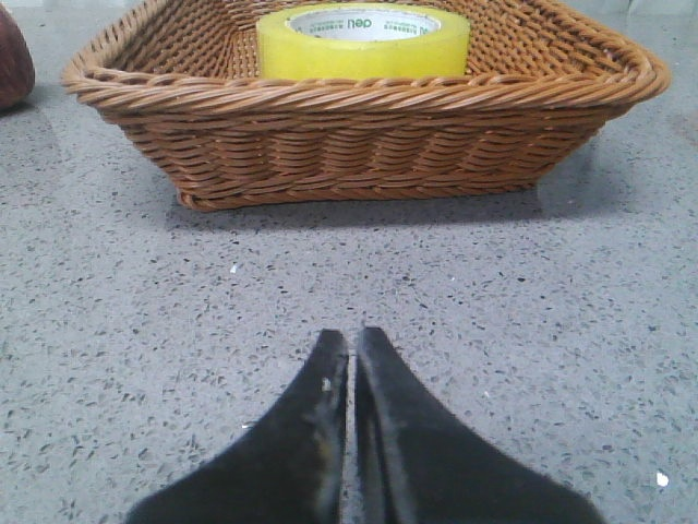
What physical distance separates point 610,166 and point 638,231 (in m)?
0.07

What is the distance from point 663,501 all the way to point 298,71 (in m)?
0.21

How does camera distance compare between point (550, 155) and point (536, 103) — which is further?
point (550, 155)

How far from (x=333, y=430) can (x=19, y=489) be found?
4.50 inches

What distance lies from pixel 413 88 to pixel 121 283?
13.3 centimetres

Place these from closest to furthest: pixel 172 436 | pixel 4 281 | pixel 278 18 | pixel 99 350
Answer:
pixel 172 436, pixel 99 350, pixel 4 281, pixel 278 18

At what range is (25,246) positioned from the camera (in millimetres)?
228

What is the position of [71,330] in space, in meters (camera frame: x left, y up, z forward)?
(0.096, -0.031, 0.188)

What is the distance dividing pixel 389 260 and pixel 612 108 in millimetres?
105

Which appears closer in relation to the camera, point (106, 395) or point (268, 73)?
point (106, 395)

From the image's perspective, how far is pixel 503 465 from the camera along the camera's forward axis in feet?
0.21

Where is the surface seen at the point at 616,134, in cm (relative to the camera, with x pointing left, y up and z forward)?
(-16.1, 6.3, 32.7)

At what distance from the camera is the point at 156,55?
0.944 ft

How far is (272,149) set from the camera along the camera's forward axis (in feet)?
0.72

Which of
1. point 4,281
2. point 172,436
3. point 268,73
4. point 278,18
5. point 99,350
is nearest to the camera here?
point 172,436

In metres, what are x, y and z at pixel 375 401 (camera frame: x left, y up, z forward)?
(-0.004, -0.026, 0.085)

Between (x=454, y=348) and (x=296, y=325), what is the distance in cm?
5.5

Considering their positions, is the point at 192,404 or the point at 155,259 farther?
the point at 155,259

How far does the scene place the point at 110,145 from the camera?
30.8 cm

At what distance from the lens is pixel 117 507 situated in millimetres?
137

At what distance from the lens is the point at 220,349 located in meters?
0.18

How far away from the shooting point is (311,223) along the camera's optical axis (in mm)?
244

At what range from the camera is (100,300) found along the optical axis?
20.0 cm
